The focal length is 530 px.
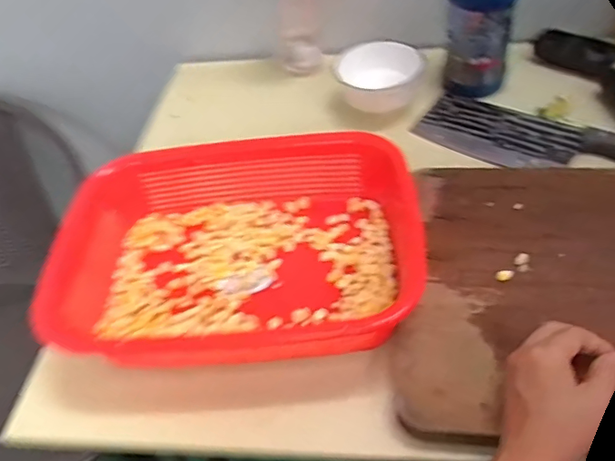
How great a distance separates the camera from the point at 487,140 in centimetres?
63.0

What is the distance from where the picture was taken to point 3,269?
1035 millimetres

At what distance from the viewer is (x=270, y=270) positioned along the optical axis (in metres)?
0.54

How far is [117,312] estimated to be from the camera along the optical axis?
522mm

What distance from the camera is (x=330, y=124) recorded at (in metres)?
0.73

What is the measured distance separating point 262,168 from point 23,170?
1.998ft

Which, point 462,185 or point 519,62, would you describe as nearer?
point 462,185

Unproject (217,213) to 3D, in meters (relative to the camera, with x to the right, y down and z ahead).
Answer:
(-0.101, -0.019, 0.599)

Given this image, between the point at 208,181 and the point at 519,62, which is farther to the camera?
the point at 519,62

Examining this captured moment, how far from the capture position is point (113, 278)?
55.8 centimetres

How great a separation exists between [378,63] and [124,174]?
0.36m

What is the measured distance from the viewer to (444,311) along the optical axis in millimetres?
456

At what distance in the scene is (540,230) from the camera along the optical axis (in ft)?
1.66

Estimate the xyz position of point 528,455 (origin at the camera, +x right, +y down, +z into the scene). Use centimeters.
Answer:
(14.5, 14.8, 34.5)

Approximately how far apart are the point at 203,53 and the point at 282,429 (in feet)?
2.29

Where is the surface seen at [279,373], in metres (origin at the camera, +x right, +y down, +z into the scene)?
(-0.025, 0.127, 0.471)

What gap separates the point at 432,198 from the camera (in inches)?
21.35

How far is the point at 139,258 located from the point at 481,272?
353mm

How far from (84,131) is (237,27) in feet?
1.22

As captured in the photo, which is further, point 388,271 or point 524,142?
point 524,142

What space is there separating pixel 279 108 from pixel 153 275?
305 mm

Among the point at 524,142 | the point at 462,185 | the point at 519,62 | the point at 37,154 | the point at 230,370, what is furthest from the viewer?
the point at 37,154

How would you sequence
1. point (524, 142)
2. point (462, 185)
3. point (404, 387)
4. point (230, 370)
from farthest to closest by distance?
point (524, 142)
point (462, 185)
point (230, 370)
point (404, 387)
